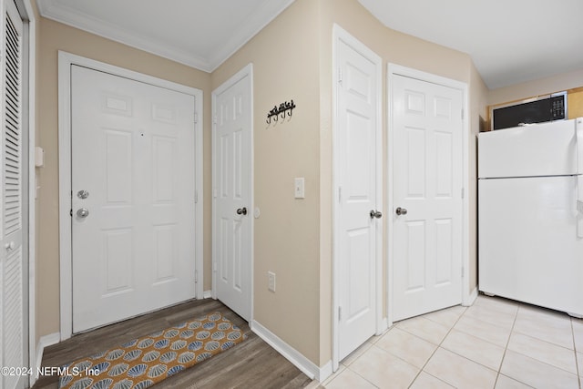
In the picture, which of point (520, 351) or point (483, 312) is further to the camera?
point (483, 312)

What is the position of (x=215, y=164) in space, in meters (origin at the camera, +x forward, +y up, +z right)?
(2.48, 0.30, -0.76)

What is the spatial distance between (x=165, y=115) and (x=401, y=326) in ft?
8.96

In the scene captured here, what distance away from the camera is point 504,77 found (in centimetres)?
284

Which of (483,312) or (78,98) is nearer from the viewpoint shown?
(78,98)

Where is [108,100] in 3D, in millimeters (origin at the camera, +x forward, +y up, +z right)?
(2006, 760, -1479)

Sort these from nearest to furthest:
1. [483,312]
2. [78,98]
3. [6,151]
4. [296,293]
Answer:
1. [6,151]
2. [296,293]
3. [78,98]
4. [483,312]

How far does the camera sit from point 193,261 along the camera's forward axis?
2477 mm

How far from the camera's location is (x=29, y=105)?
137 centimetres

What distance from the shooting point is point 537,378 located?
143 centimetres

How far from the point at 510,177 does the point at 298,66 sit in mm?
2325

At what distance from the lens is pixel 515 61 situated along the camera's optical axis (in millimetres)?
2502

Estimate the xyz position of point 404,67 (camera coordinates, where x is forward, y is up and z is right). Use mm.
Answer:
(2014, 1029, 922)

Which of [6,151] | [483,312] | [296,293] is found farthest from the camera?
[483,312]

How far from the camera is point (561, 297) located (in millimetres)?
2152

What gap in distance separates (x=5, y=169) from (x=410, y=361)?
94.0 inches

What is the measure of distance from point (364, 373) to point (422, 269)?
3.41 ft

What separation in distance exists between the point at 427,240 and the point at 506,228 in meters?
0.95

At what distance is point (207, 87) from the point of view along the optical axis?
2547mm

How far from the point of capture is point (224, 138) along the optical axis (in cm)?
234

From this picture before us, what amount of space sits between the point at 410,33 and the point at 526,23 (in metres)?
0.88

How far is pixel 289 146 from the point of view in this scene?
1641 mm
